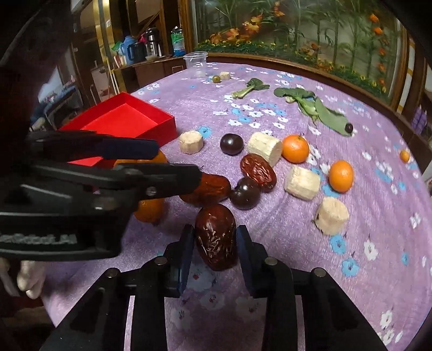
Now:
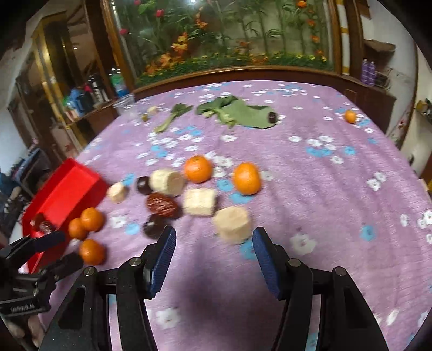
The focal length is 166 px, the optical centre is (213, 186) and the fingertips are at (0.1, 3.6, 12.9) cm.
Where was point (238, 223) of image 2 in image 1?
[343, 215]
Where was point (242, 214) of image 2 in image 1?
[342, 208]
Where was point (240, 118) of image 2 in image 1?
[321, 116]
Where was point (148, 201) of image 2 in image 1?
[241, 162]
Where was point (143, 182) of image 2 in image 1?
[230, 140]
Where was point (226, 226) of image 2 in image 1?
[336, 214]
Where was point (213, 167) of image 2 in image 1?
[308, 153]
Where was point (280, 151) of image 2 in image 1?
[357, 162]
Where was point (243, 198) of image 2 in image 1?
[331, 192]
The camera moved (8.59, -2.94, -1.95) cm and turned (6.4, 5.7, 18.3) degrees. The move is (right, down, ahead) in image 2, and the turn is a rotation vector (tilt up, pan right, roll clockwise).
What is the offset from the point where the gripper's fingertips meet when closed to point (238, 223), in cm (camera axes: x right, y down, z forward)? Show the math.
Match in image 1: (343, 215)
Lens distortion: too large to triangulate
Depth by eye ≈ 14.2 cm
Right of the camera = (x − centre x) × depth ÷ focal length = (238 − 213) × 14.2 ÷ 166 = 2.1 cm
Down from the camera = (y − centre y) × depth ÷ focal length = (223 − 186) × 14.2 ÷ 166 = 3.2 cm
From the fingertips = (right, down, depth) − fingertips = (2.1, 3.2, 14.2) − (0.1, 3.6, 12.9) = (2.0, -0.4, 1.3) cm
Between the fingers? maybe
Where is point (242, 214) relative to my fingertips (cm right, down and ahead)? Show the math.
Match in image 1: (342, 208)
Lens distortion: too large to triangulate
Depth by eye ≈ 15.0 cm
Right of the camera = (x − centre x) × depth ÷ focal length = (242 − 213) × 15.0 ÷ 166 = 2.6 cm
Down from the camera = (y − centre y) × depth ÷ focal length = (214 − 186) × 15.0 ÷ 166 = 2.5 cm
From the fingertips = (right, down, depth) − fingertips = (2.6, 2.5, 15.0) − (0.1, 3.6, 12.9) = (2.5, -1.1, 2.1) cm
Between the fingers? no
